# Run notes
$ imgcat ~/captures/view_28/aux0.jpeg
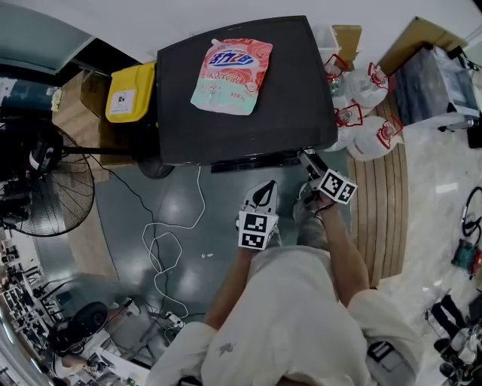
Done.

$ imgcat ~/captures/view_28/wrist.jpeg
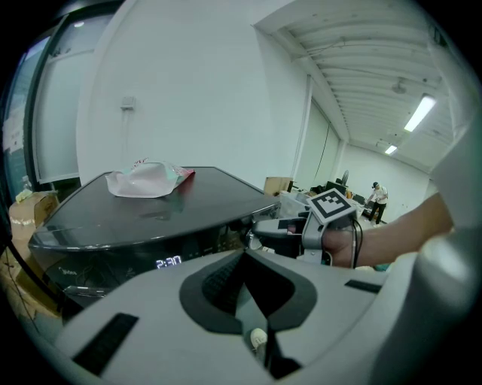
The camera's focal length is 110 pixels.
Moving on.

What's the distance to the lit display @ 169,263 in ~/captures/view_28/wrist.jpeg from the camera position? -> approximately 138 mm
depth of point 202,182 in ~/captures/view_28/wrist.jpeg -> approximately 365 mm
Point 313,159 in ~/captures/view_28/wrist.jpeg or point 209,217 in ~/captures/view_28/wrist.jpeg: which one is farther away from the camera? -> point 313,159 in ~/captures/view_28/wrist.jpeg
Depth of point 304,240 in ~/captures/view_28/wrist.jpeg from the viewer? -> approximately 144 mm
